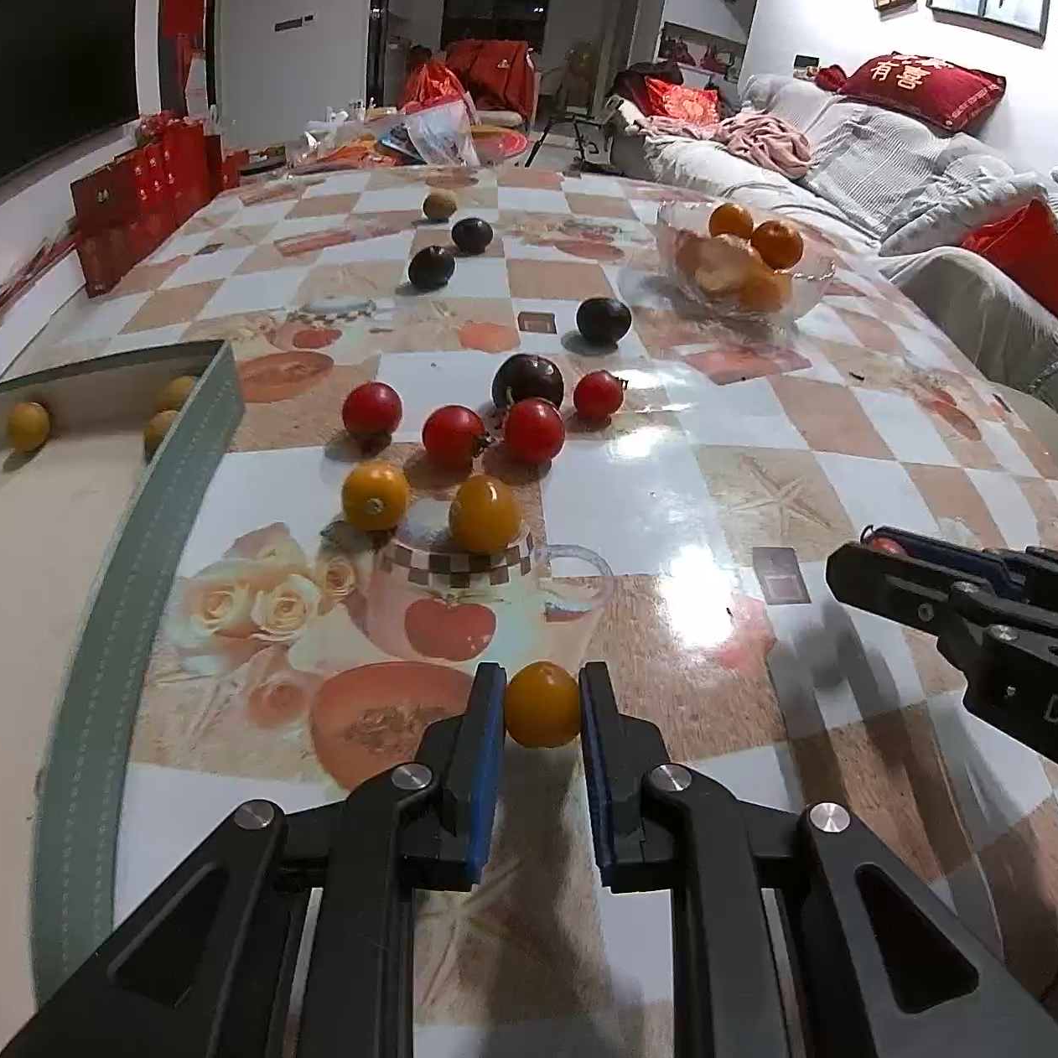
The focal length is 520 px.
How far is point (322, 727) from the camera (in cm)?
12.1
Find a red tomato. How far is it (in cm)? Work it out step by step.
Position in the image: (536, 435)
Edge pixels: (524, 400), (541, 462)
Size in pixels = √((541 - 524)² + (462 - 400)²) = 64 px
Physical size ≈ 2.3 cm
Distance = focal length · physical size / size in pixels = 520 · 2.3 / 64 = 18.7 cm
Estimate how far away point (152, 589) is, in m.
0.124
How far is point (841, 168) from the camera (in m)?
1.251
